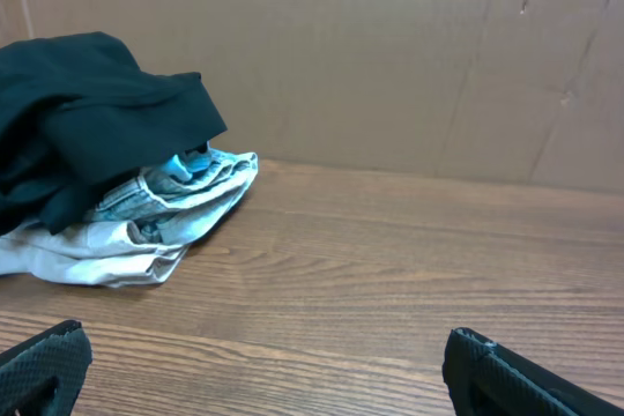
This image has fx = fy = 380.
* **the bundled black garment located at 59,110 lateral offset from jaws (cm; positive means right):** -15.3
* **the beige cloth located at 35,250 lateral offset from jaws (cm; count right as positive):** -21.1
* **tool tip to the beige cloth located at 35,250 along axis (cm):** 21.3
